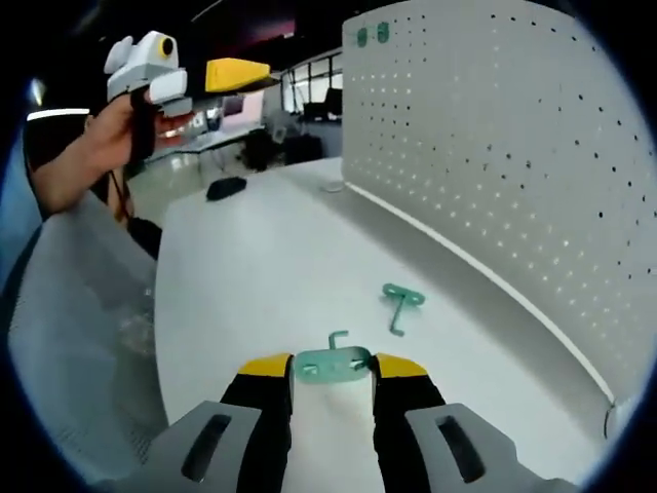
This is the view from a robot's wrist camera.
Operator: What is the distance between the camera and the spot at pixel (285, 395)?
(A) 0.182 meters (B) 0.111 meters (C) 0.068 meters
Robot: C
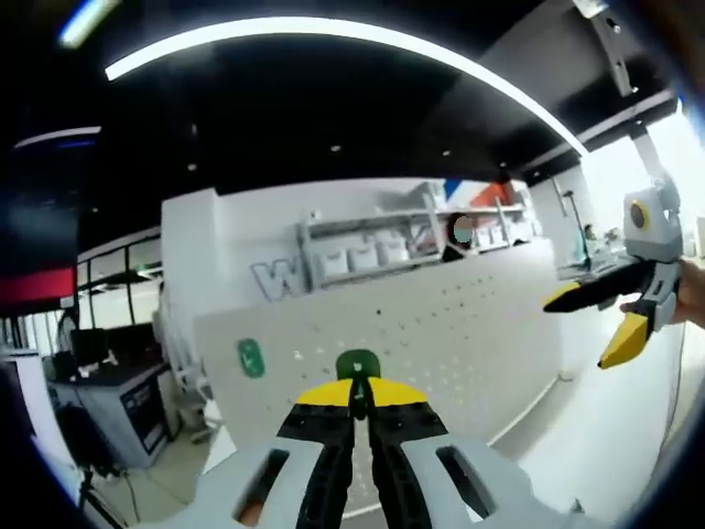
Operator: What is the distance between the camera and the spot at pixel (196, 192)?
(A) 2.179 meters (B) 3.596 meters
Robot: A
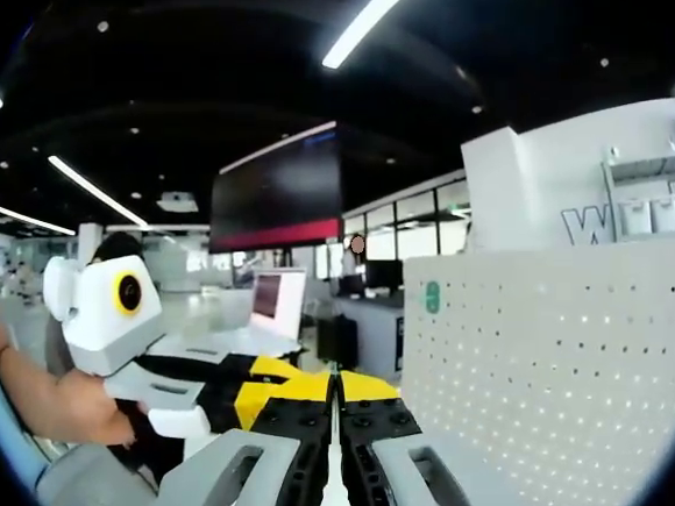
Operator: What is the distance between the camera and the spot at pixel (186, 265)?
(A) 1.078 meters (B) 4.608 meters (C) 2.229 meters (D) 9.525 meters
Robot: B
